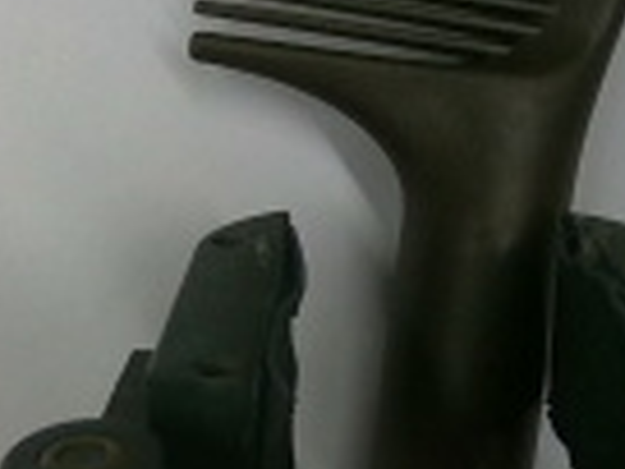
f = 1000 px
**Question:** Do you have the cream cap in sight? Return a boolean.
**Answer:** False

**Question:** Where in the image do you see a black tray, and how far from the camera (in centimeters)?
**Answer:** This photo doesn't show any black tray.

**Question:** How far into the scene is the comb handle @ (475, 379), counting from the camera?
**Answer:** Estimated at 9.4 cm.

